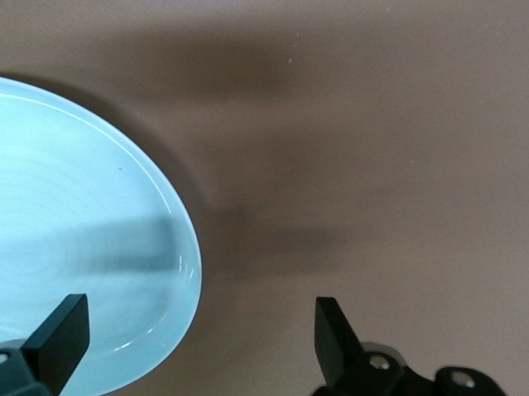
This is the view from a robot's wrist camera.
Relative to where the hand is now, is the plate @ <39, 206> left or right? left
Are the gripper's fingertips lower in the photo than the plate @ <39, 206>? yes
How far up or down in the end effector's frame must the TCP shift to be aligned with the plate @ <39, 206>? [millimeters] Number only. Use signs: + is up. 38
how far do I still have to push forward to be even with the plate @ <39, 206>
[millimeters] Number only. 25
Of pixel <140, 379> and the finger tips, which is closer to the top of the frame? the finger tips
